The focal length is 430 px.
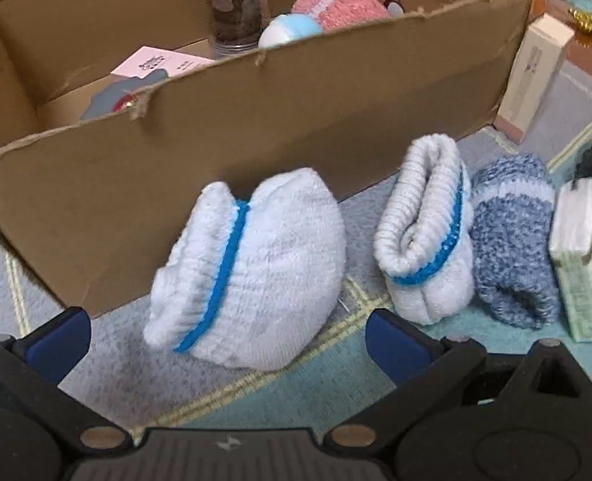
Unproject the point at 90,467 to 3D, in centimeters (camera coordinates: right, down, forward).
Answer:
(-2.8, 3.4, 5.0)

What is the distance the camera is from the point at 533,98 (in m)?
0.228

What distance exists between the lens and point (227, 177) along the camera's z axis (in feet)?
0.522

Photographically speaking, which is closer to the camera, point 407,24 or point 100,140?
point 100,140

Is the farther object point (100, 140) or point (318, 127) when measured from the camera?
point (318, 127)

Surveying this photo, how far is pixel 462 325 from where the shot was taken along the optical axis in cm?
18.6

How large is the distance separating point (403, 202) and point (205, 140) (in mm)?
77

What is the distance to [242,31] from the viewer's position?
0.293m

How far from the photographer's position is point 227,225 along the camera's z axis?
146mm

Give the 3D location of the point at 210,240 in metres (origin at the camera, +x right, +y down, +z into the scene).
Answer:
(-0.029, 0.000, 0.143)

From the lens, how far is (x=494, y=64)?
210 mm

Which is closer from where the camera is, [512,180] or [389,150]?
[512,180]

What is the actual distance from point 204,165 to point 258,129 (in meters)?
0.023

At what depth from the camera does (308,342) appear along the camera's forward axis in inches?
7.26

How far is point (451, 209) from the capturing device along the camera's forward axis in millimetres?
154

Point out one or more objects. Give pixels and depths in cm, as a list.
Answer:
- green tissue pack (582, 260): 14.4 cm
- cardboard box (243, 124): 14.3 cm
- blue knit roll (514, 236): 16.1 cm

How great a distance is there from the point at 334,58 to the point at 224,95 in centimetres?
4.3

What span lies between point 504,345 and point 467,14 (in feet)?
0.493
